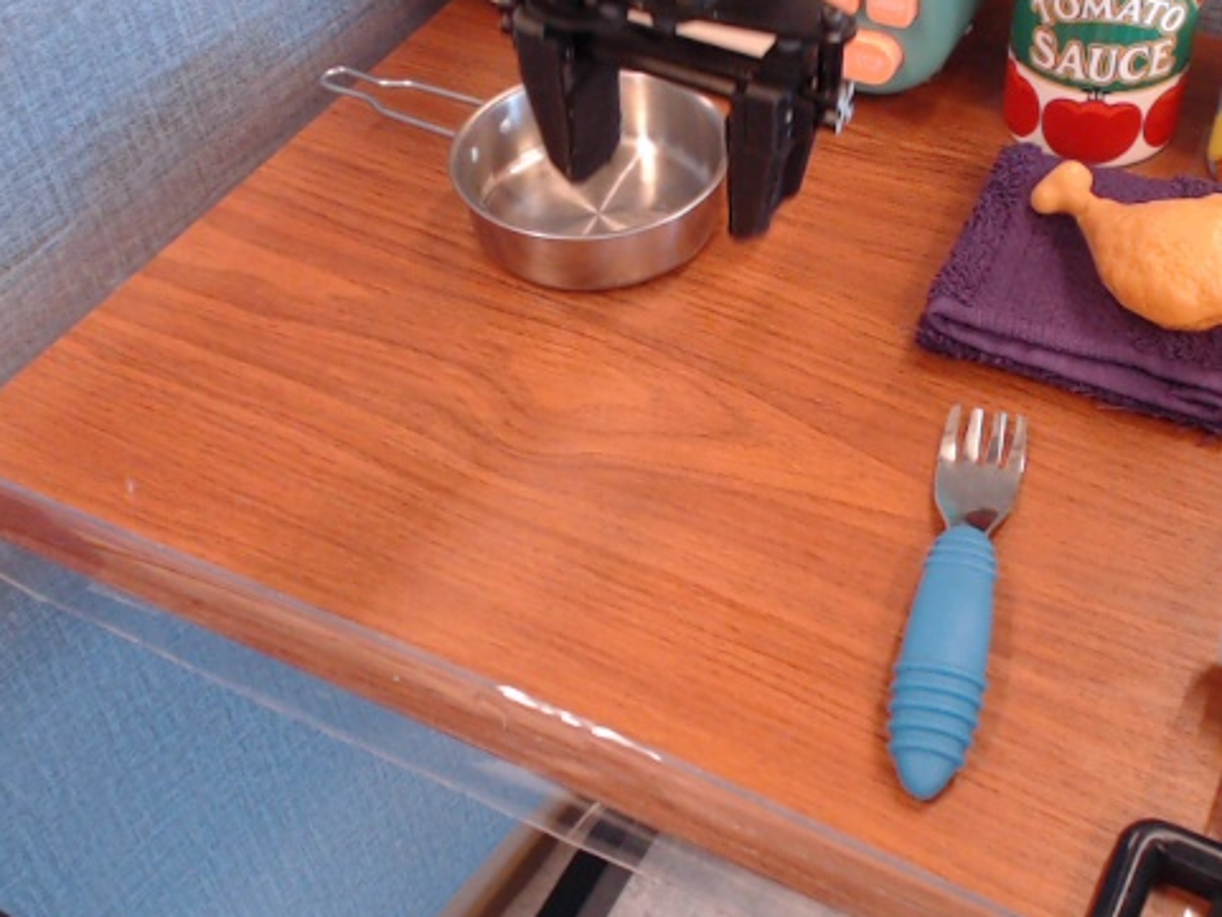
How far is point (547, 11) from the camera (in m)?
0.407
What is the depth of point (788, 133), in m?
0.394
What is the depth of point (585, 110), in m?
0.433
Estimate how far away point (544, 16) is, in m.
0.406
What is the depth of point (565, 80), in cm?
41.8
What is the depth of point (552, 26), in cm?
40.8
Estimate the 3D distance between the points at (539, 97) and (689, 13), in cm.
5.9
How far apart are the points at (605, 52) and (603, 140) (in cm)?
4.0
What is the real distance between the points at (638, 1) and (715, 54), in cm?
2.6
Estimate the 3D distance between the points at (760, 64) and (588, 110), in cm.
6.1
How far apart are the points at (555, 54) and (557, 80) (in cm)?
0.8
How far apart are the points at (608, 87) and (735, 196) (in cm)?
5.9
